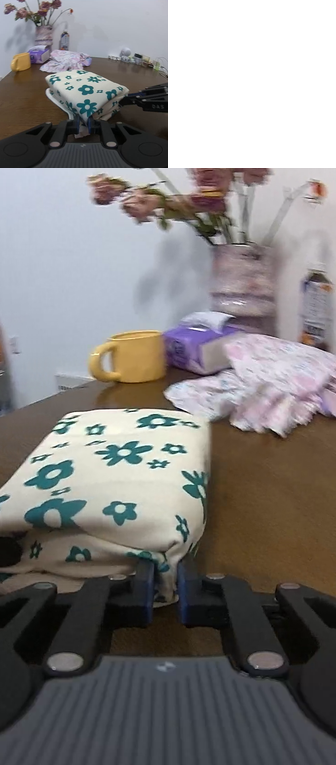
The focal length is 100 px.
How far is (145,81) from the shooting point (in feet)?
1.394

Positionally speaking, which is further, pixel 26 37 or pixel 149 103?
pixel 26 37

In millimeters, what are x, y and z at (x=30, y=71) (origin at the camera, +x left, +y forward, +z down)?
(252, 398, -62)

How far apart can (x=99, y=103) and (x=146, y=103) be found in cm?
7.7

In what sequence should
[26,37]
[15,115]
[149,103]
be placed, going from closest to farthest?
[149,103]
[15,115]
[26,37]

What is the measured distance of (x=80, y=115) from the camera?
13.8cm

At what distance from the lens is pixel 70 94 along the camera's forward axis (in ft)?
0.541

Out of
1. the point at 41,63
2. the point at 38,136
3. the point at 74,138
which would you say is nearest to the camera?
the point at 38,136

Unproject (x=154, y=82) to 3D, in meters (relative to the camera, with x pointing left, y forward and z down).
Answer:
(-0.403, 0.445, -0.022)

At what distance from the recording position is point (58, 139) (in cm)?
6.1

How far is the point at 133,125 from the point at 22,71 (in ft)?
1.641

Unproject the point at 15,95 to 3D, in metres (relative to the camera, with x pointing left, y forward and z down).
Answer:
(0.204, 0.233, 0.029)

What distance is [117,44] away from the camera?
2.581 feet

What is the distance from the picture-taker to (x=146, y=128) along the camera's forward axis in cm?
16.5

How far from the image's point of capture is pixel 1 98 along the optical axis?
207mm

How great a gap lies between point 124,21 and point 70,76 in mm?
831

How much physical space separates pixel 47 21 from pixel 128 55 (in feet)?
2.356

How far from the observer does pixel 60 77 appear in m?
0.214

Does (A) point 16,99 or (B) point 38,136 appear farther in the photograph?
(A) point 16,99

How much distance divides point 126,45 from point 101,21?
335mm

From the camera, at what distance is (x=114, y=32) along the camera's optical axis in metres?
0.730

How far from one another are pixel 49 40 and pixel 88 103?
0.608m
